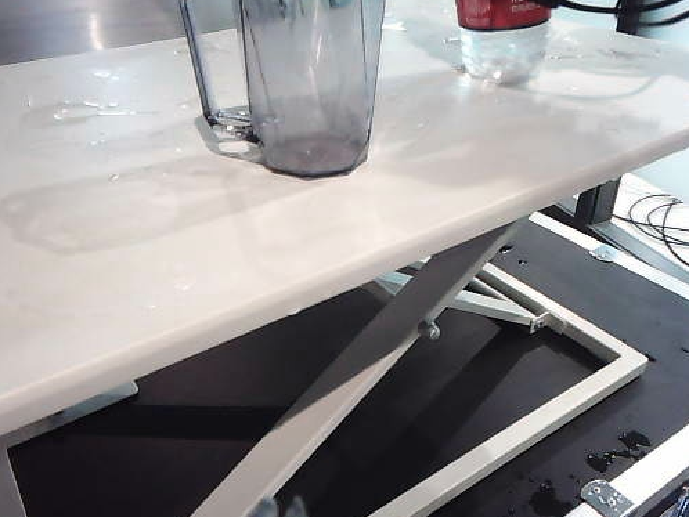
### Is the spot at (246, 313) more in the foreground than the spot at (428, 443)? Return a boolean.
True

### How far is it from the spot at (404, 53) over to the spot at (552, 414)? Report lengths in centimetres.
37.4 cm.

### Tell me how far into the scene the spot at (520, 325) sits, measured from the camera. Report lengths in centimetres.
74.0 cm.

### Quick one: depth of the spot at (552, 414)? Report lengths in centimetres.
61.5 cm.

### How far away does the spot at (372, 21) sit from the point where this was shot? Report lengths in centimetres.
32.9 cm.

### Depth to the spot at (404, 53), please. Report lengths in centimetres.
58.7 cm.

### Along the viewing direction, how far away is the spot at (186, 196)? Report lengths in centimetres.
34.5 cm.

